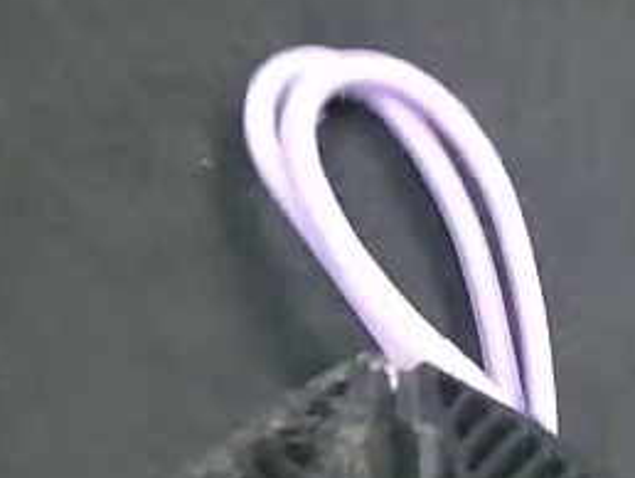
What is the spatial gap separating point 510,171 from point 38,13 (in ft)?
0.283

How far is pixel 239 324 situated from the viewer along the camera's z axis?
196 mm

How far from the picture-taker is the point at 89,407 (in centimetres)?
18.9

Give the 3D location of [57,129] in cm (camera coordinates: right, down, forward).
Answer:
(-4.0, -1.7, 18.5)

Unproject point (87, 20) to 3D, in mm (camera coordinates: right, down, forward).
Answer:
(-36, -34, 185)

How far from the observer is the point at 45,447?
7.37 inches

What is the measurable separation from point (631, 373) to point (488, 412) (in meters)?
0.110

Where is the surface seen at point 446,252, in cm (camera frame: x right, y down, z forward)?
(2.4, 0.3, 20.7)

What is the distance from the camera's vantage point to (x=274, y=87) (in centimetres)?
18.9

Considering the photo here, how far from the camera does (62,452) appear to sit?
188 millimetres

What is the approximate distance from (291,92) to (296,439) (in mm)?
82

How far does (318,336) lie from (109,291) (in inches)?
1.43

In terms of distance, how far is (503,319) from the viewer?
0.203m

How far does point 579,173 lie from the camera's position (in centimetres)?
21.4

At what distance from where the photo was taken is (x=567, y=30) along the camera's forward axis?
0.694ft

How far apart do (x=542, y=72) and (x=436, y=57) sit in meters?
0.022

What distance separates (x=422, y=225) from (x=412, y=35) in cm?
3.5

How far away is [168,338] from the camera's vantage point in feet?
0.631
